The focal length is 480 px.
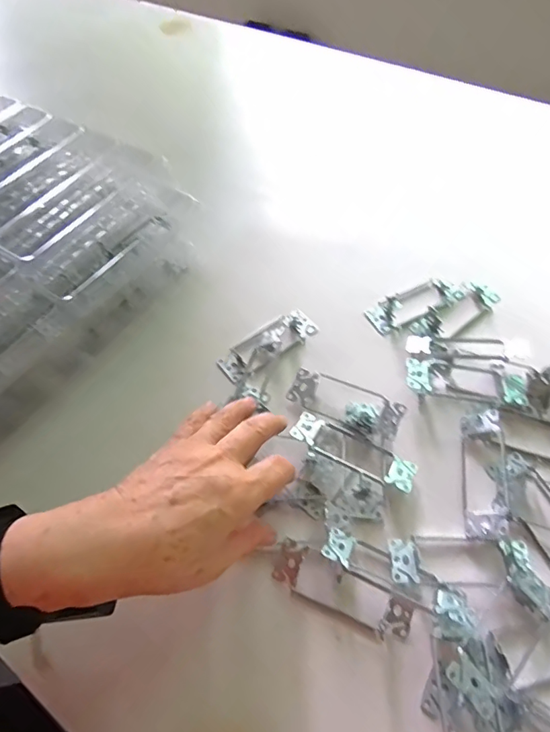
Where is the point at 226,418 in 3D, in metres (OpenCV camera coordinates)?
(-0.036, 0.038, 0.354)

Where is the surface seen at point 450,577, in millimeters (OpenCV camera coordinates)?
(132, 160, 362)

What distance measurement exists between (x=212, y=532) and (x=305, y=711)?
0.562ft

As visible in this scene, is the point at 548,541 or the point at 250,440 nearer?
the point at 250,440

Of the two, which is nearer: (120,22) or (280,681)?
(280,681)

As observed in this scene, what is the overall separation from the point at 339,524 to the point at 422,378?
14.9cm

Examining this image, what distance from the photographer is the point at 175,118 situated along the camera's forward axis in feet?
2.54

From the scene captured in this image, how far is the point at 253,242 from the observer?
0.59 m

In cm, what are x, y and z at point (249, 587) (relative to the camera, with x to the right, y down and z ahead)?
(-2.0, 17.2, 37.3)

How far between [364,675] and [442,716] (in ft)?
0.18

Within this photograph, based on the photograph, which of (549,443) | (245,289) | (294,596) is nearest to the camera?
(294,596)

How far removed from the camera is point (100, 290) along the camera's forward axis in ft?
1.50

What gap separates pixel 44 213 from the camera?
468 millimetres

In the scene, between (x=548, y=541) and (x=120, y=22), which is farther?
(x=120, y=22)

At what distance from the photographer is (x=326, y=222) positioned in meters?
0.62

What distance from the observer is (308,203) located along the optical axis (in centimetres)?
62.9

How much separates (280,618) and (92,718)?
0.15 metres

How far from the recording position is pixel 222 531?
0.29 metres

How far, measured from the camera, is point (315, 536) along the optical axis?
15.19 inches

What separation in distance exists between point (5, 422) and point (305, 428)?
0.31 meters

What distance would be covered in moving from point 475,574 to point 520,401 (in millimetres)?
154

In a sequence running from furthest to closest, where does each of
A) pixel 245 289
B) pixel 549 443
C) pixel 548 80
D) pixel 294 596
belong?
1. pixel 548 80
2. pixel 245 289
3. pixel 549 443
4. pixel 294 596

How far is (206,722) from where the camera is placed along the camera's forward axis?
352mm
